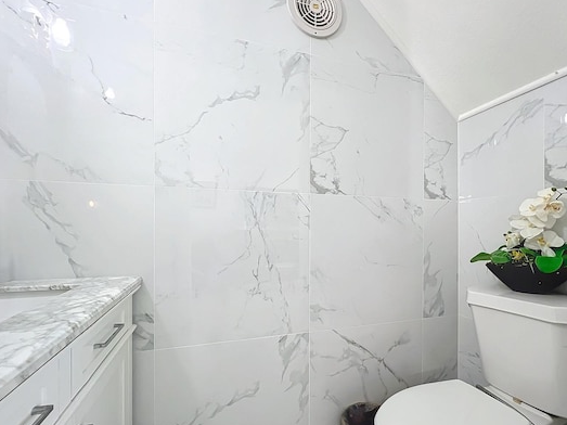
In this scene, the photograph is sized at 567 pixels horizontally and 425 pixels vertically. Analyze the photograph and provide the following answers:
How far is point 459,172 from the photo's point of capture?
1.44 metres

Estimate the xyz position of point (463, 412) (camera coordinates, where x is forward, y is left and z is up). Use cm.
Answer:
(86, -55, -61)

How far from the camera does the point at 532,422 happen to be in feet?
2.72

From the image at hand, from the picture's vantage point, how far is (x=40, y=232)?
990mm

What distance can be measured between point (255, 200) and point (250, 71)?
0.48 m

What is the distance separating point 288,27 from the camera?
1245 millimetres

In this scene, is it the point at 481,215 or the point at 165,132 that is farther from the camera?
the point at 481,215

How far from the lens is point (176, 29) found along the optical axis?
114 cm

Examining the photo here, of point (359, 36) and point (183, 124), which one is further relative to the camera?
point (359, 36)

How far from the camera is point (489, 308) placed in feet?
3.32

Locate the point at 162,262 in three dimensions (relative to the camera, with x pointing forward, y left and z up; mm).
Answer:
(1072, 405, -174)

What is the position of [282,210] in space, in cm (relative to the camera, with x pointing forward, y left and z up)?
(119, 0, 0)

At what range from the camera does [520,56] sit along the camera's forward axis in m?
1.12

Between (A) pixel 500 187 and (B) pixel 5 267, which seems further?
(A) pixel 500 187

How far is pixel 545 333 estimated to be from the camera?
843 millimetres

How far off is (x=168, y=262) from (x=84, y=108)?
1.80 feet

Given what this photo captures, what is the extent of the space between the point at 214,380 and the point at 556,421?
3.60 feet

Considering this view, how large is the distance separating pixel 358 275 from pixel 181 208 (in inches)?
29.2

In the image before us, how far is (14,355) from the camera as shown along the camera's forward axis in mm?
390

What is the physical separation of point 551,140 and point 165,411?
5.45 ft

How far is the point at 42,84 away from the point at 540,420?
181 cm
